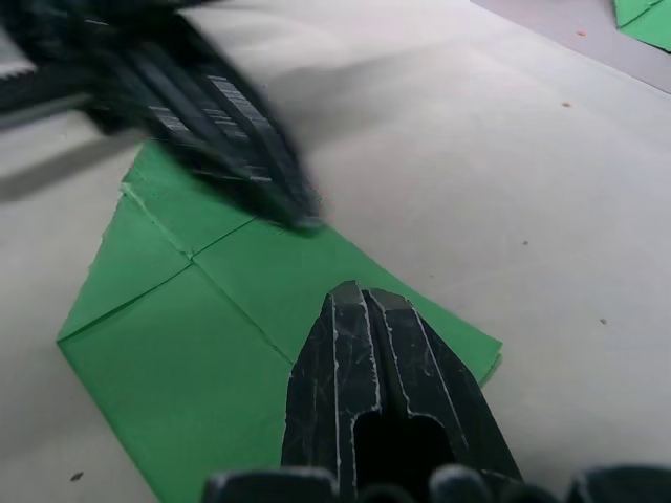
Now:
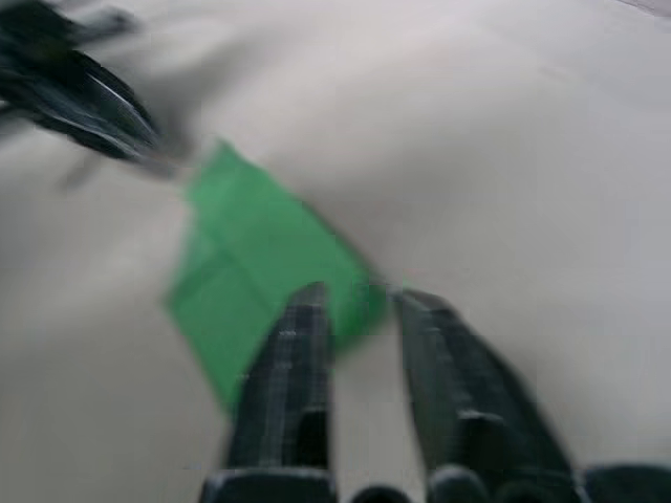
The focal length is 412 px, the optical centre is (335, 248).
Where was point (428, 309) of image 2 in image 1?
on the gripper
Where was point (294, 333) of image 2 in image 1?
on the gripper
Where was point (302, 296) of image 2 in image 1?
on the gripper
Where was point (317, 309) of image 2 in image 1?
on the gripper
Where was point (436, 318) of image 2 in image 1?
on the gripper
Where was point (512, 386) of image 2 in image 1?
on the gripper
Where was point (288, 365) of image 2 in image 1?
on the gripper
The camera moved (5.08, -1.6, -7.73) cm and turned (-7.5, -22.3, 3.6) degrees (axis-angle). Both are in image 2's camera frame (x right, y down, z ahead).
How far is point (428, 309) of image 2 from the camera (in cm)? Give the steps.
Match in image 1: it moves with the camera, so can't triangulate
Depth by eye ~ 8.1 cm
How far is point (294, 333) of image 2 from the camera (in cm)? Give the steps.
Match in image 1: it moves with the camera, so can't triangulate
Depth by eye ~ 7.2 cm
